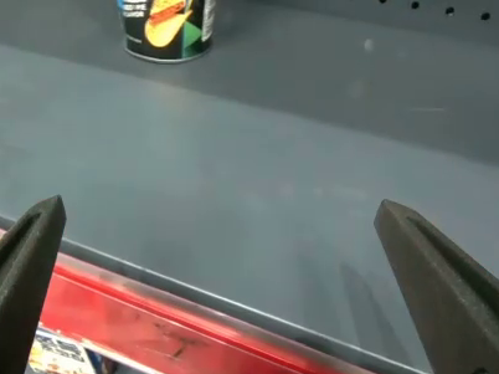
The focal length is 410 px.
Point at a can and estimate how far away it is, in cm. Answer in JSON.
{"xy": [166, 24], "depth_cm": 25.5}
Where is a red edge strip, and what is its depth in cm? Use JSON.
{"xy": [255, 373], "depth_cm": 16.3}
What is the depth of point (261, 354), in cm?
15.9
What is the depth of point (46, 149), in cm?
21.8
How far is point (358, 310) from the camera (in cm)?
16.0
